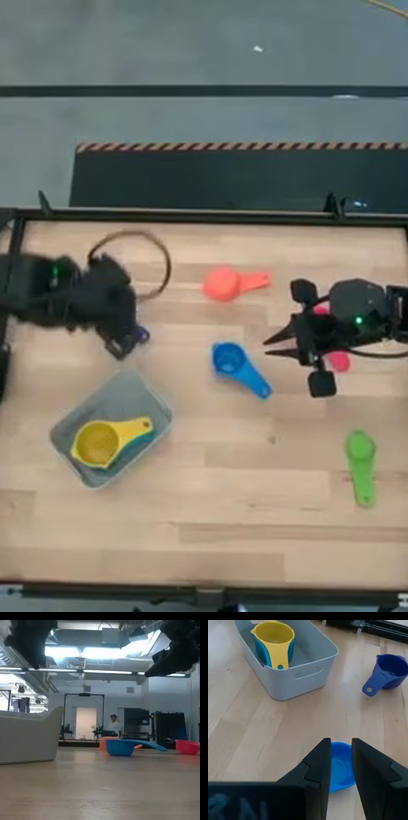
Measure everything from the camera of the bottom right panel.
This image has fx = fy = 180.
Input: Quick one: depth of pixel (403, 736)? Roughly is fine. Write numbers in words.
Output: thirty-three centimetres
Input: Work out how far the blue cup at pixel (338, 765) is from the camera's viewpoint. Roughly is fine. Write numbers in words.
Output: twenty-seven centimetres
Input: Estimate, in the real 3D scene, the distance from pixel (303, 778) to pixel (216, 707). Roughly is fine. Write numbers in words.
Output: thirty centimetres
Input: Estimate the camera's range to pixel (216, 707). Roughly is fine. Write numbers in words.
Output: thirty-two centimetres
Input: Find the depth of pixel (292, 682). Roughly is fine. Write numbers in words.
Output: thirty-one centimetres
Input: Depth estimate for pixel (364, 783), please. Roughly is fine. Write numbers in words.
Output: eight centimetres
